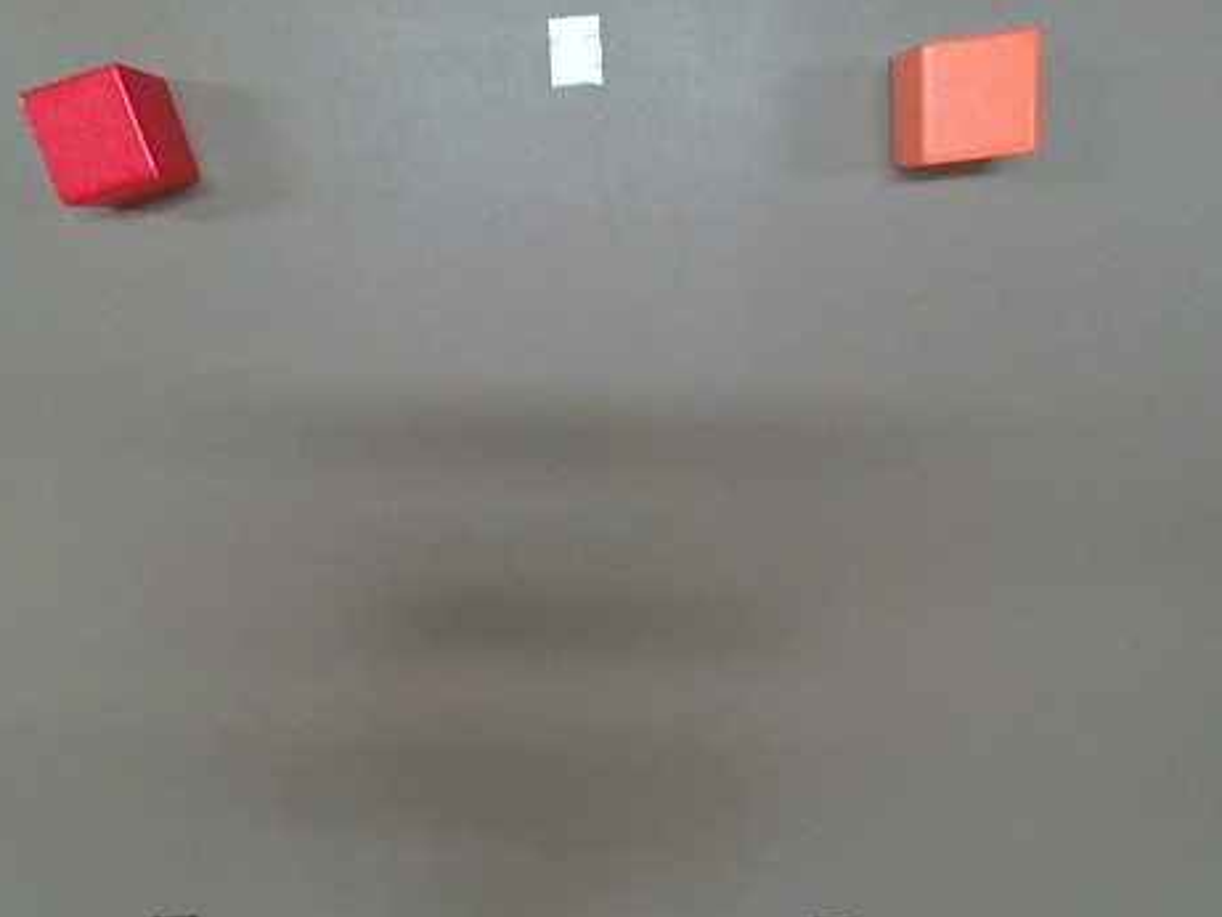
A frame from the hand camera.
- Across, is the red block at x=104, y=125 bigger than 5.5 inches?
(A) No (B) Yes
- A
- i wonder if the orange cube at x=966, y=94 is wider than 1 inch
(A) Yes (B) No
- A
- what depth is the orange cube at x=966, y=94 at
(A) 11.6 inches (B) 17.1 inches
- B
